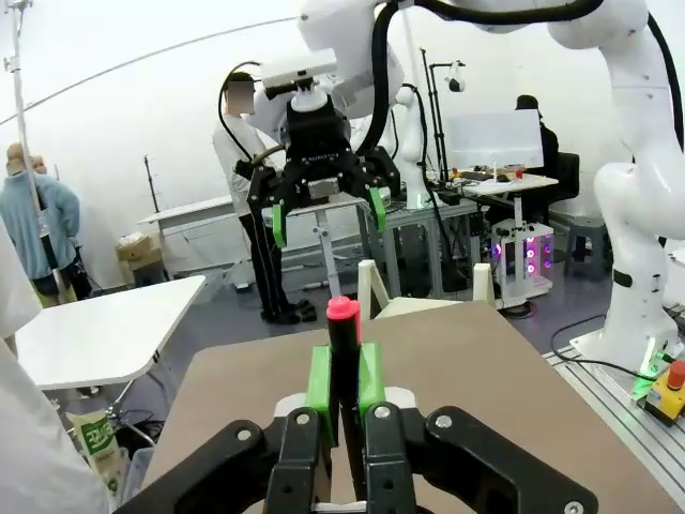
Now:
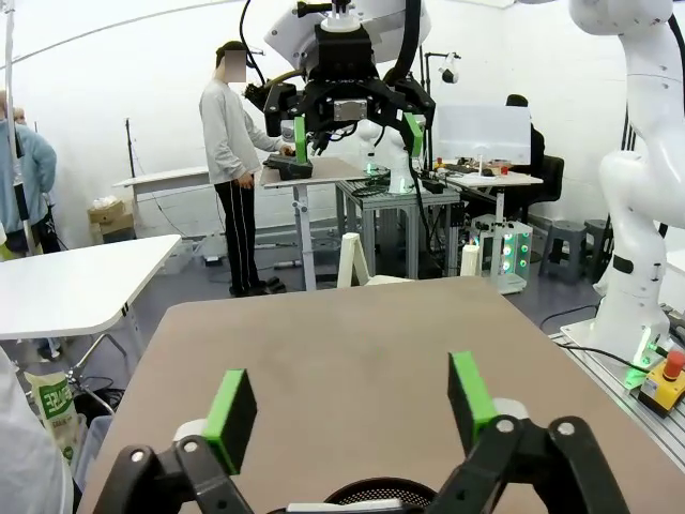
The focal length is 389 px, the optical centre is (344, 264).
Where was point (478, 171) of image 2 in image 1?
[494, 178]
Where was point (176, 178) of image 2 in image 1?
[199, 210]
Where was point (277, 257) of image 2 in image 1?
[305, 279]
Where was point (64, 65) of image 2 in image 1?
[78, 108]
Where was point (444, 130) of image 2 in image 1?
[456, 140]
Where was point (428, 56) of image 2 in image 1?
[433, 67]
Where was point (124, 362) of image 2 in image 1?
[162, 394]
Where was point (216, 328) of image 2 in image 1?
[239, 371]
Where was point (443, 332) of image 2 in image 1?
[445, 363]
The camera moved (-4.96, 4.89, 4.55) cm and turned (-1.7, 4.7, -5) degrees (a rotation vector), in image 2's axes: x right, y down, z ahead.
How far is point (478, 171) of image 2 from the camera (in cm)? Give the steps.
In image 1: (494, 178)
Lens distortion: too large to triangulate
Estimated depth ≈ 243.9 cm
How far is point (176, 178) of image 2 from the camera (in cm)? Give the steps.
In image 1: (199, 210)
Lens distortion: too large to triangulate
Estimated depth ≈ 317.4 cm
